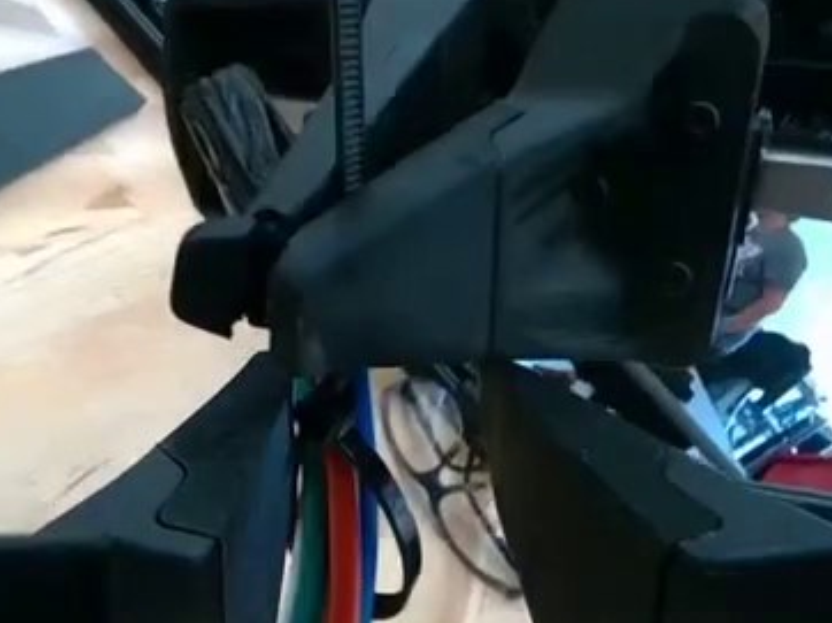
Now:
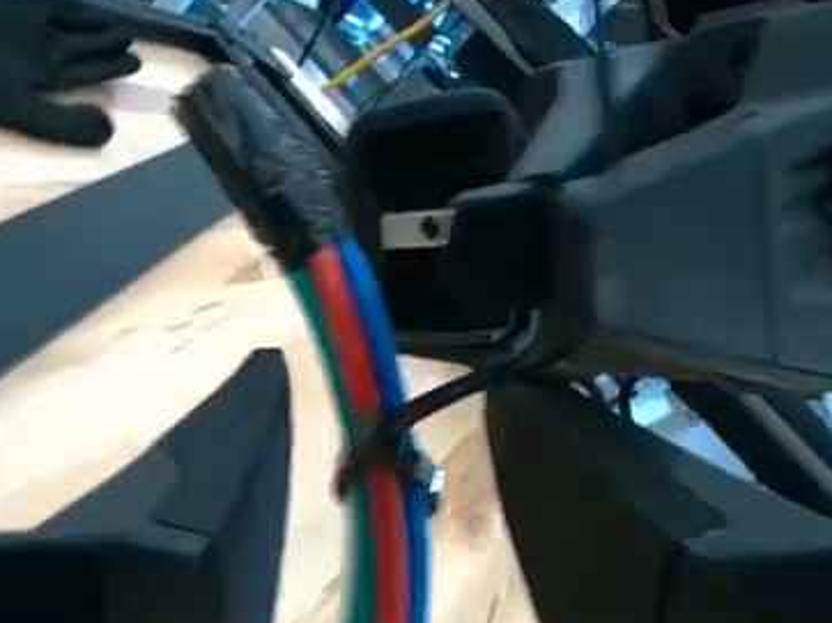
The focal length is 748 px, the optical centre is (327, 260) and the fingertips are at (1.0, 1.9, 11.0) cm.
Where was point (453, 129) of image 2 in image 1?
[277, 13]
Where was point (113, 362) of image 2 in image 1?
out of view
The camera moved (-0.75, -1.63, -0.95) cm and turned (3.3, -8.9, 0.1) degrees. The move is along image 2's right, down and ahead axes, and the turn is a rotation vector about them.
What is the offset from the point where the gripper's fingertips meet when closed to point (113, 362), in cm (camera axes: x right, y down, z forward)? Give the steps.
Same point in image 1: out of view, so can't triangulate
Estimated depth: about 30.2 cm
Right of the camera = (x - centre x) * depth / focal length = (113 - 327) * 30.2 / 748 = -8.6 cm
Down from the camera = (y - centre y) * depth / focal length = (362 - 260) * 30.2 / 748 = 4.1 cm
Offset = (right, down, depth) - fingertips = (-8.6, 4.1, 30.2) - (1.0, 1.9, 11.0) = (-9.6, 2.2, 19.2) cm
Would closing now pinch that exact spot? no
